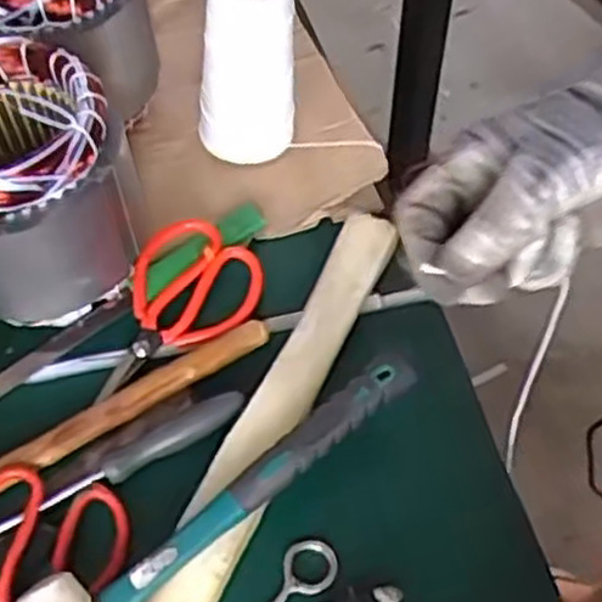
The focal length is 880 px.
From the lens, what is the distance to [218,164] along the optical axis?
2.349 feet

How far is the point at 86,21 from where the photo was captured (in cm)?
63.8

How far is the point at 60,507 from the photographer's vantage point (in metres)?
0.56

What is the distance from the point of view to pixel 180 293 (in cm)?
64.8

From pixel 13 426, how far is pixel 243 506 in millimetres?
182

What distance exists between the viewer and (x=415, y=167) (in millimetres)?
1425

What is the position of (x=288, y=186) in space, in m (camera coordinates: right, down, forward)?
(-0.010, -0.092, 0.705)

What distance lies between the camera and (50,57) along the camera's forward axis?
56.3cm

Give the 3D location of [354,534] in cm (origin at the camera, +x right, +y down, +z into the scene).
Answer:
(3.3, 14.9, 56.5)

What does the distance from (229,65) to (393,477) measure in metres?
0.34

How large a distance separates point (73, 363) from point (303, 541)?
21.3cm

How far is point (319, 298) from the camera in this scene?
0.63 m

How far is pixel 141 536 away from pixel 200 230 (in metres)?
0.23

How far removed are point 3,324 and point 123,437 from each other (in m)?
0.12

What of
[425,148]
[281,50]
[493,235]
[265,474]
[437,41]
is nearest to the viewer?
[493,235]

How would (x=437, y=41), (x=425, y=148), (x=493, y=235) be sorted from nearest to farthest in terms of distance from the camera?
(x=493, y=235)
(x=437, y=41)
(x=425, y=148)

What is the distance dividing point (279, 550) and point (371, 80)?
153.0cm

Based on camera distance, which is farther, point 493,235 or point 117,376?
point 117,376

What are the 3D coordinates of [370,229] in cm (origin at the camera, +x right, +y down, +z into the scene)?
(5.2, -5.4, 66.6)

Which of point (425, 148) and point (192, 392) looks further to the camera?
point (425, 148)

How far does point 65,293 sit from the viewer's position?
0.65 m

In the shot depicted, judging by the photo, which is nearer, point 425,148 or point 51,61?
point 51,61

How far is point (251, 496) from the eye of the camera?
537 millimetres
